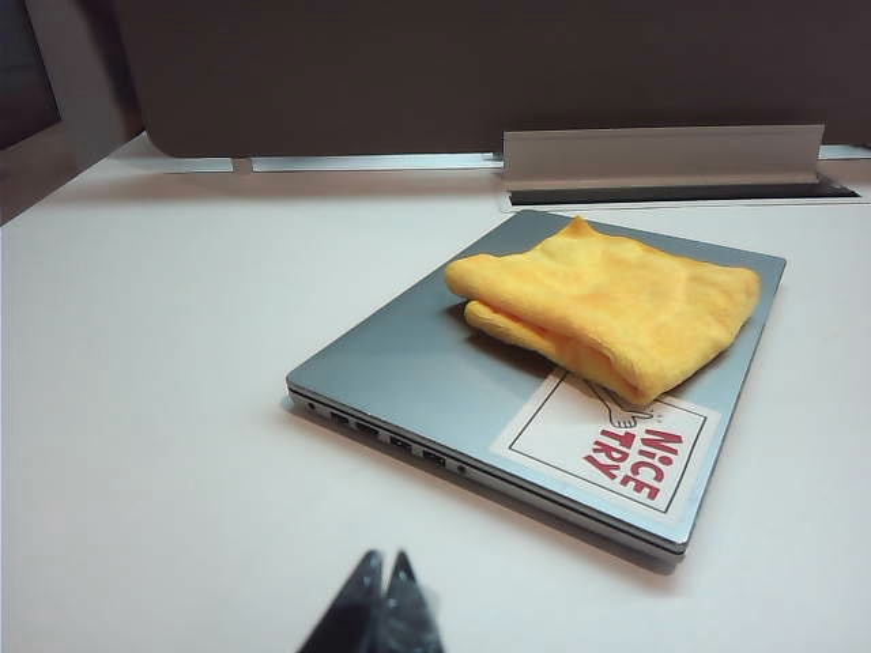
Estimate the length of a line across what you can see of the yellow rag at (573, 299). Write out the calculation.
True size ≈ 17.6 cm
Edges: (451, 262), (726, 347)
Apparent size = √((726 − 451)² + (347 − 262)²) = 288 px
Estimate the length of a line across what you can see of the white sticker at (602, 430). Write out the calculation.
True size ≈ 8.9 cm
Edges: (531, 400), (697, 471)
Apparent size = √((697 − 531)² + (471 − 400)²) = 181 px
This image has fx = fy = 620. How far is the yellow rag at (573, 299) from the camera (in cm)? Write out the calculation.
Distance from the camera = focal length × true size ÷ apparent size = 620 × 17.6 ÷ 288 = 37.9 cm
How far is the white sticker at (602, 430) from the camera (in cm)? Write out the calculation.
Distance from the camera = focal length × true size ÷ apparent size = 620 × 8.9 ÷ 181 = 30.5 cm
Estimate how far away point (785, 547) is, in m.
0.276
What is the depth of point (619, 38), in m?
0.702
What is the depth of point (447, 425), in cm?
31.9
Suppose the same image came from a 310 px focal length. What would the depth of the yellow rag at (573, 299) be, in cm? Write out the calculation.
Distance from the camera = focal length × true size ÷ apparent size = 310 × 17.6 ÷ 288 = 18.9 cm
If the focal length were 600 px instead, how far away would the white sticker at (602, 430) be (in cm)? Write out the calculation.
Distance from the camera = focal length × true size ÷ apparent size = 600 × 8.9 ÷ 181 = 29.5 cm
